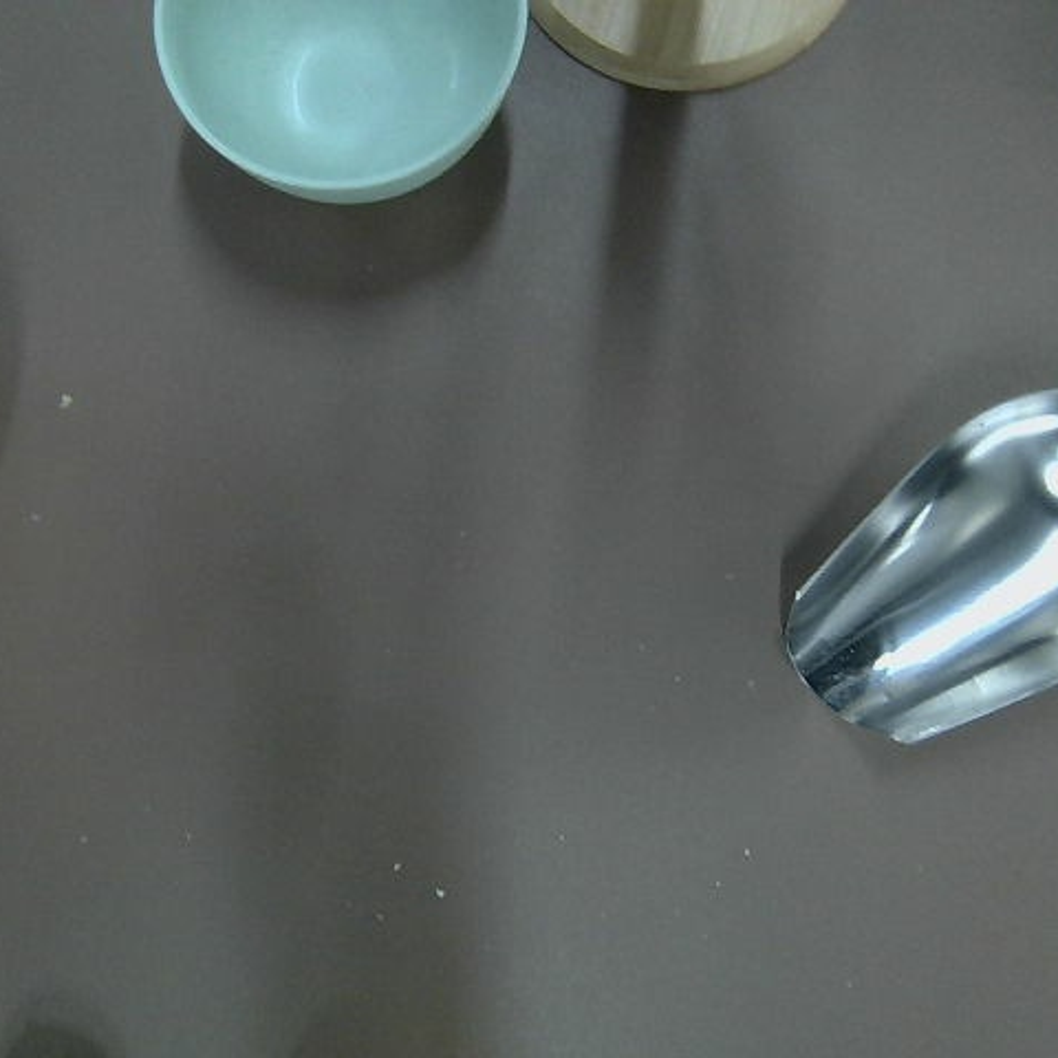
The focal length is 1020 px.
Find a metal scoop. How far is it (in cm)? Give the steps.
Location: (1019, 563)
Endpoints: (946, 441), (1054, 685)
Apparent size = sqrt((1054 - 946)**2 + (685 - 441)**2) = 267 px
True size ~ 9.6 cm
Depth = focal length * true size / apparent size = 1020 * 9.6 / 267 = 36.7 cm
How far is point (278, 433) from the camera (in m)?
0.410
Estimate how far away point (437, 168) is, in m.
0.373
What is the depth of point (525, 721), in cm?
39.7
